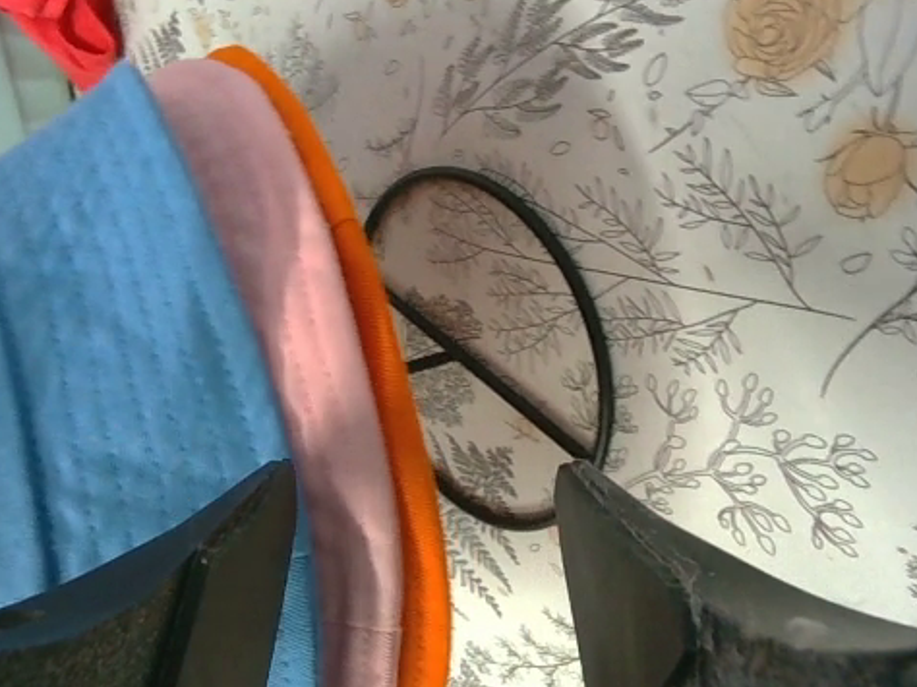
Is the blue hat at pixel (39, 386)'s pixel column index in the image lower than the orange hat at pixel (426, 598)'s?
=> yes
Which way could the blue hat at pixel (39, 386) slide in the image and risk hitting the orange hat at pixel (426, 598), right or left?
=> right
